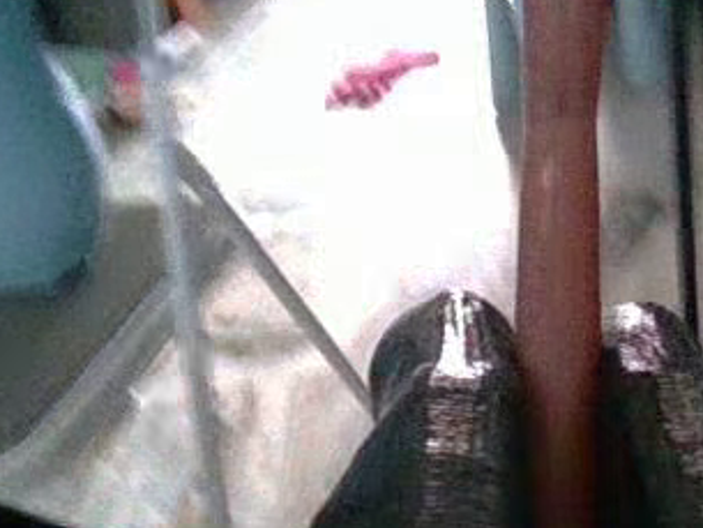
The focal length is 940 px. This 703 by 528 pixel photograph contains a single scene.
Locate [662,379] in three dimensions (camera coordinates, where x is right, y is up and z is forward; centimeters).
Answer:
(2.5, -0.9, 7.3)

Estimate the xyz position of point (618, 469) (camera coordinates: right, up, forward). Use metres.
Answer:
(0.021, -0.016, 0.070)

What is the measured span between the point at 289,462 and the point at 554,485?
109.3 centimetres

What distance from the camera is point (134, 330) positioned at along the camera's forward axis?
79.0cm

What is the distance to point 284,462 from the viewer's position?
44.99 inches

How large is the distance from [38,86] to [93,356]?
0.223 m

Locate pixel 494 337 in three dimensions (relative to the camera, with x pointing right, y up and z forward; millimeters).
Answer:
(13, -6, 81)

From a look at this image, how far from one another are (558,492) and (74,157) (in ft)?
2.589

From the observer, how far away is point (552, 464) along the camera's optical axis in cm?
7.4

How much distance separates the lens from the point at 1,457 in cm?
70.0

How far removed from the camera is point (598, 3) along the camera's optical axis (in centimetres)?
8.9

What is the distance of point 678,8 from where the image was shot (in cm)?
74.8

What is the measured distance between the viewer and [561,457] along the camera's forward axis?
7.5cm

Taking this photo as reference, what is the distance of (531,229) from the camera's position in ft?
0.283

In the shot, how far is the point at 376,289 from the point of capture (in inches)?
53.16
